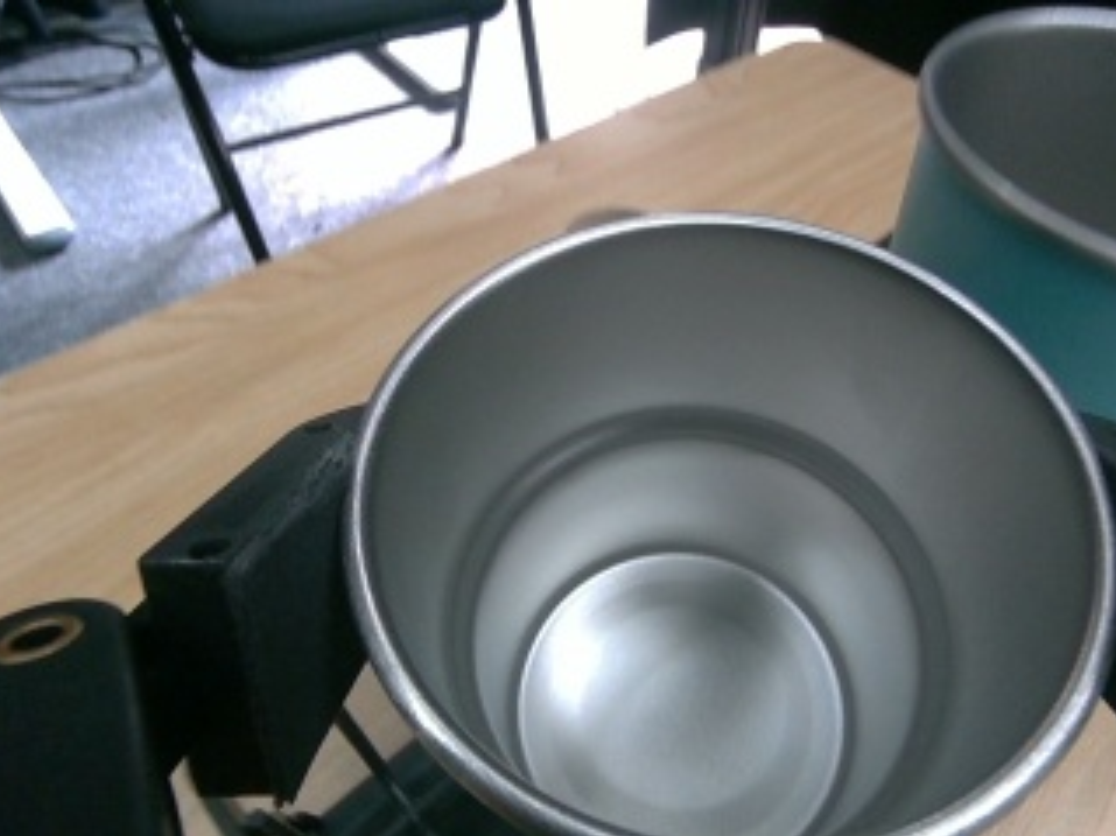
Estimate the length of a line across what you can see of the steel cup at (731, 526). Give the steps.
True span ≈ 7.7 cm
Opposite edges: (348, 526), (1114, 526)
Span in pixels = 1114 - 348 = 766 px
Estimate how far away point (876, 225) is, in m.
0.370
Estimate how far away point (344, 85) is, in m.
1.571
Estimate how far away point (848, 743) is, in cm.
11.2
